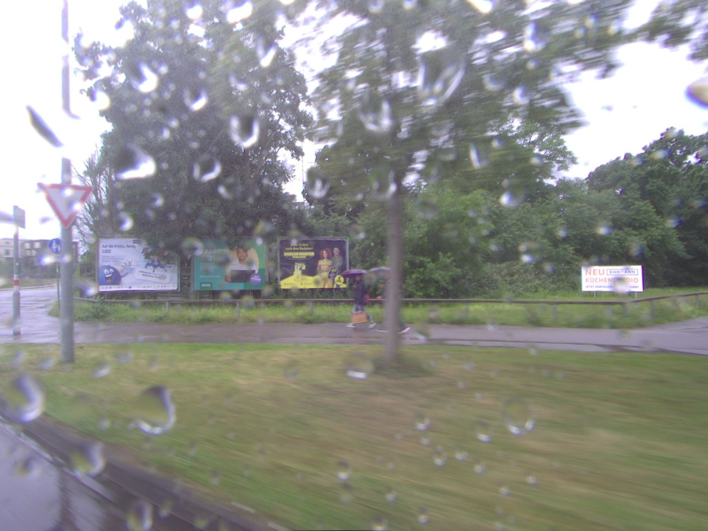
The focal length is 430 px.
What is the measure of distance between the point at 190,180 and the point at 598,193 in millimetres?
33094

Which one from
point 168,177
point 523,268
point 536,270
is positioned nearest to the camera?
point 168,177

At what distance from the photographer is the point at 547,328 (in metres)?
12.6

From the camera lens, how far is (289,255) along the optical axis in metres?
22.8

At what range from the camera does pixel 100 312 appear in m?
14.9

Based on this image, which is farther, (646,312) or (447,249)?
(447,249)

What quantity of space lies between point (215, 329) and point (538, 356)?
8.74m

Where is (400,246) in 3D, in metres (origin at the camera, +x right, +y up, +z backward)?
(0.71, 0.28, -6.75)

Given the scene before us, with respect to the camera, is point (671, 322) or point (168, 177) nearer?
point (671, 322)

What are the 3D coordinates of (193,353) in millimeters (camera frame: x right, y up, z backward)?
(-3351, -1760, -8882)

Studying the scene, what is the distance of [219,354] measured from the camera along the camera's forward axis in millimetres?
8601

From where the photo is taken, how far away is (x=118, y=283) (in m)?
20.5

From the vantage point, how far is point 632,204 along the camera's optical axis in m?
38.3

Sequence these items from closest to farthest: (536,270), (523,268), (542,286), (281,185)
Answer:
1. (281,185)
2. (523,268)
3. (542,286)
4. (536,270)

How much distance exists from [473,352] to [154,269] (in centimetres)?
1732

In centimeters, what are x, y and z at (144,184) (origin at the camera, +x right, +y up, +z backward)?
(-1007, 373, -2056)

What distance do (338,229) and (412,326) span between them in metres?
13.0

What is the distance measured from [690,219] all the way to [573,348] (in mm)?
46120

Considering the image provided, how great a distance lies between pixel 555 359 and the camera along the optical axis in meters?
8.26

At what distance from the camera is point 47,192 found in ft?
23.2

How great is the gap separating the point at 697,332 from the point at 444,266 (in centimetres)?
1055

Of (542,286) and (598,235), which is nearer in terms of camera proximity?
(542,286)

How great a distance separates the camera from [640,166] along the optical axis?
39.9 meters
